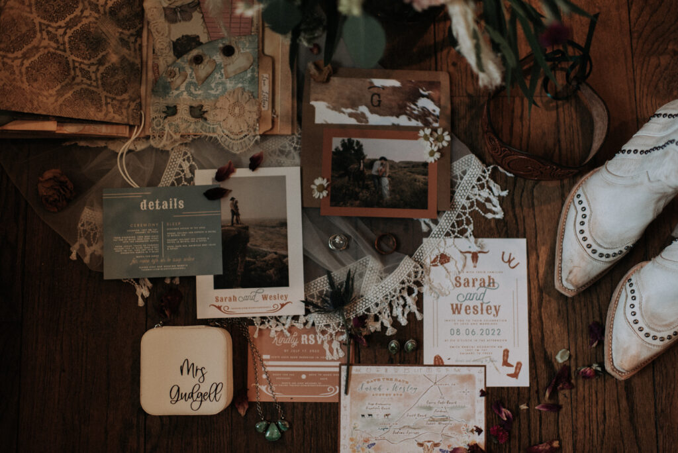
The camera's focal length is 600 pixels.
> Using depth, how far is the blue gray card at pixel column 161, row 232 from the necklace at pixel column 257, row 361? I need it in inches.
The distance is about 7.5 inches.
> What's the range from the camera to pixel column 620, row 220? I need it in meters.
It's roughly 0.666 meters from the lens.
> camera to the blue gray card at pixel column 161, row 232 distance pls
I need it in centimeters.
Around 70.4 centimeters.
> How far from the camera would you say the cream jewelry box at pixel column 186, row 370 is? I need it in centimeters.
Somewhere near 68.2 centimeters.
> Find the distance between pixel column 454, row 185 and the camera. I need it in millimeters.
714 millimeters.
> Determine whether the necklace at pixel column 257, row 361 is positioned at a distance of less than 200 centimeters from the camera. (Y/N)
Y
